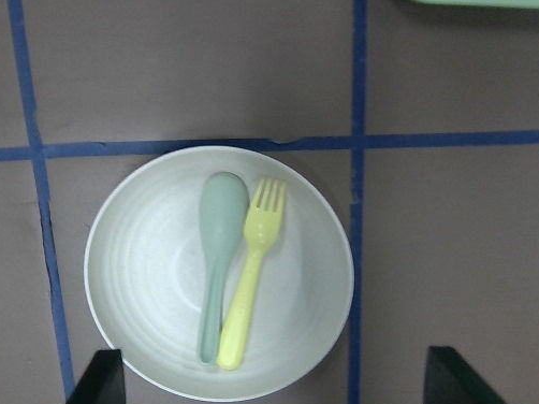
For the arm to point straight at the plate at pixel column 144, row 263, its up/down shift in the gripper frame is 3.0cm down.
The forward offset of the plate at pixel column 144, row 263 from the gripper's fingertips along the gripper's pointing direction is 23.1cm.
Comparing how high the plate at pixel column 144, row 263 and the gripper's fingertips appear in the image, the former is higher.
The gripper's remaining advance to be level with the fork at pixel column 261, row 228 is 21.4cm.
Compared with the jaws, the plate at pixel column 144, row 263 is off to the left.
